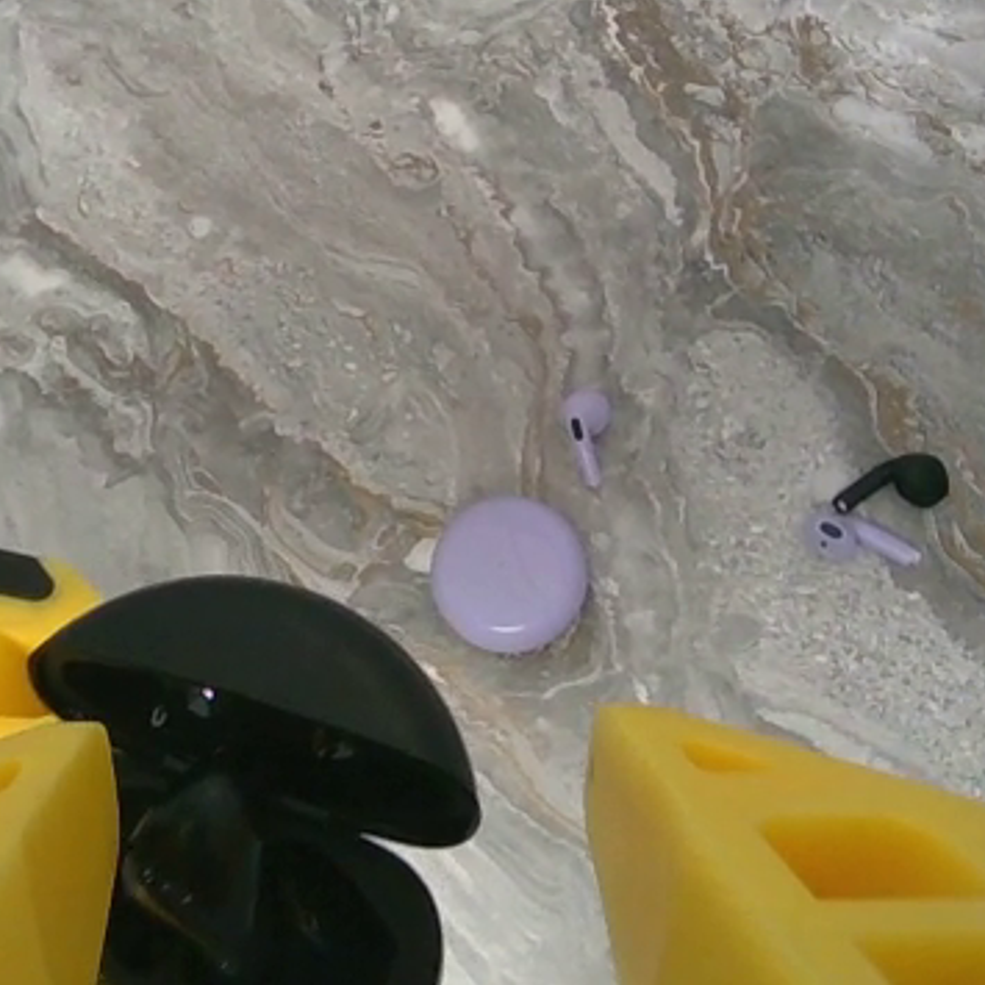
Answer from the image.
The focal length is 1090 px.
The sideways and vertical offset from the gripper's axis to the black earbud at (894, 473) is 17 centimetres right and 10 centimetres down.
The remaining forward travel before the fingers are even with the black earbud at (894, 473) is 21 centimetres.
